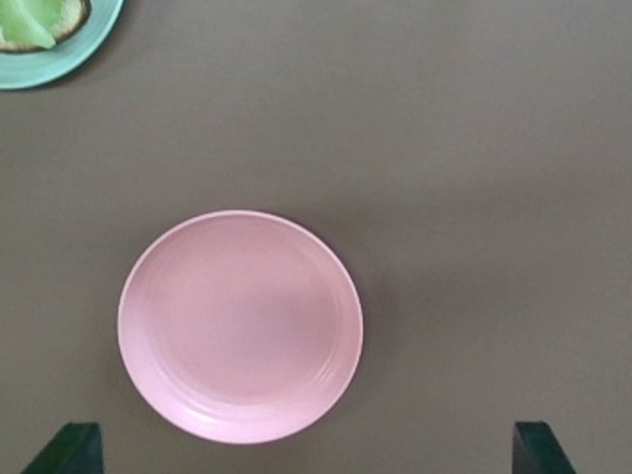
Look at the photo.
The pink plate: how wide?
[A] 0.090 metres
[B] 0.198 metres
Answer: [B] 0.198 metres
How far is the pink plate from where the picture was taken?
[A] 0.302 metres
[B] 0.155 metres
[C] 0.589 metres
Answer: [C] 0.589 metres
